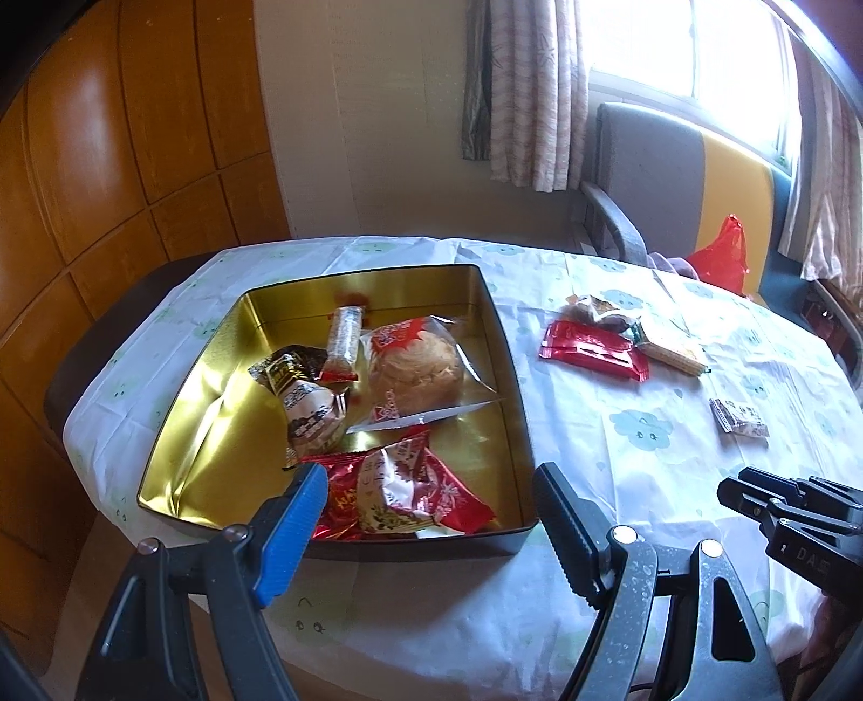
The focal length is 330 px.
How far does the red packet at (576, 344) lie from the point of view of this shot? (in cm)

around 30.6 centimeters

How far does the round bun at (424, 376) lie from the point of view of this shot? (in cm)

around 24.2 centimeters

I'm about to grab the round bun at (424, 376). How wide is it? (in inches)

around 2.8 inches

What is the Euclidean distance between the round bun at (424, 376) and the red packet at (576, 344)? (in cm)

around 16.7 centimeters

